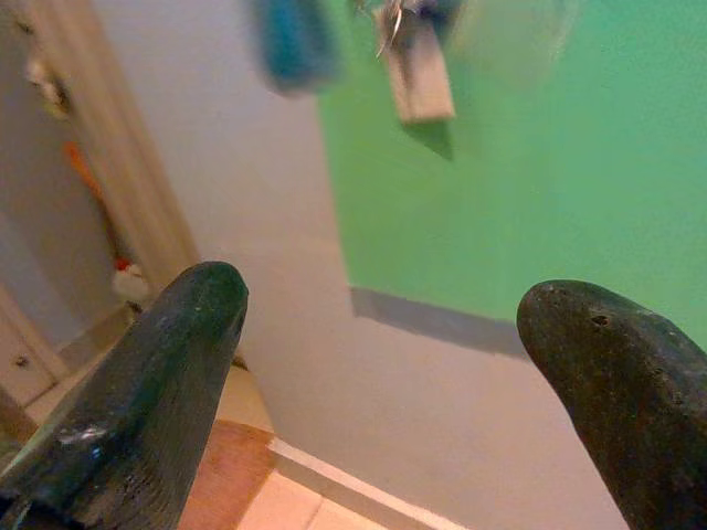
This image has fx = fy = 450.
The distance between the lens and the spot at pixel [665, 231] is 298 mm.
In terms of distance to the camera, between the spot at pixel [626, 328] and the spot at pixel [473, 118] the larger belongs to the spot at pixel [473, 118].
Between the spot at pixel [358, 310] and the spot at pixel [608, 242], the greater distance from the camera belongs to the spot at pixel [358, 310].
